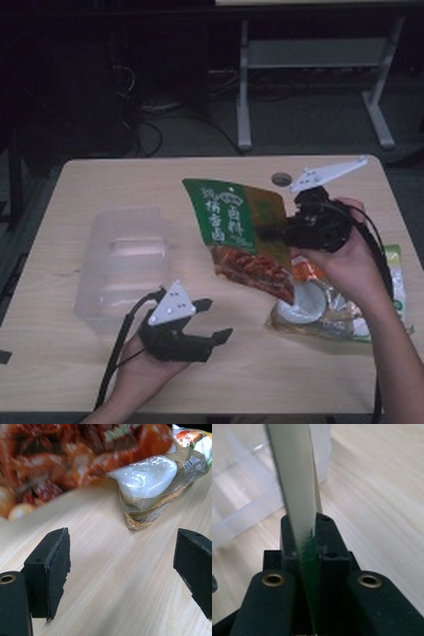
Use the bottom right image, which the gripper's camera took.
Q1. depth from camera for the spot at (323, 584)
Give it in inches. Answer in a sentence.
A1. The spot at (323, 584) appears at a camera distance of 3 inches.

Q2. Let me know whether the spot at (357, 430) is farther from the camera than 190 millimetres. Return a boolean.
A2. True

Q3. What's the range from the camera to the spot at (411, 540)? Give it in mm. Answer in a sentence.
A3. From the lens, the spot at (411, 540) is about 340 millimetres away.

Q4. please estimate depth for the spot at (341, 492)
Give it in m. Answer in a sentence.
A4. The estimated depth of the spot at (341, 492) from the camera is 0.38 metres.

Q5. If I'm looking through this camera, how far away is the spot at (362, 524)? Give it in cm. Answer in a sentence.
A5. From the viewpoint of this photo, the spot at (362, 524) is 35 centimetres away.

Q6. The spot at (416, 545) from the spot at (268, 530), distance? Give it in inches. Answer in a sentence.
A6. The distance of the spot at (416, 545) from the spot at (268, 530) is about 7 inches.

